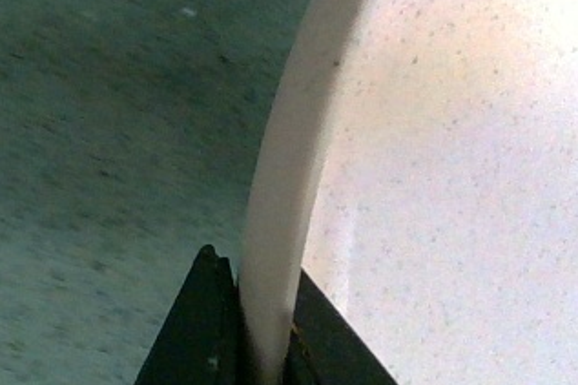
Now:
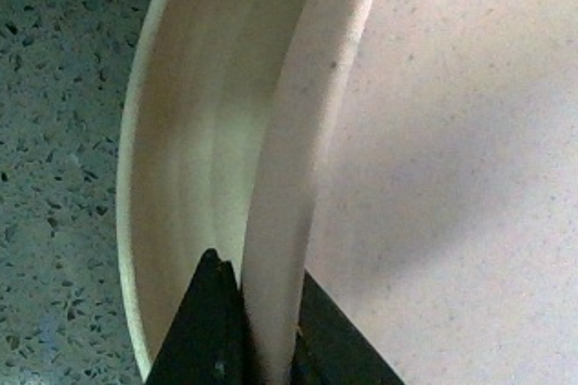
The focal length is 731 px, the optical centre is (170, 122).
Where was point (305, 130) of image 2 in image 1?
moved
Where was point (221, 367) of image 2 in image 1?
on the gripper
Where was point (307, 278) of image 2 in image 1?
on the gripper
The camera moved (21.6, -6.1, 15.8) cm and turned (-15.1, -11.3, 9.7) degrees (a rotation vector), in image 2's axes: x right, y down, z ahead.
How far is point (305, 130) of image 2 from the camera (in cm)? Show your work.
Same point in image 1: it moved, so can't triangulate
Depth ≈ 7.8 cm
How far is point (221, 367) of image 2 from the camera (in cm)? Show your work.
Same point in image 1: it moves with the camera, so can't triangulate
Depth ≈ 7.5 cm
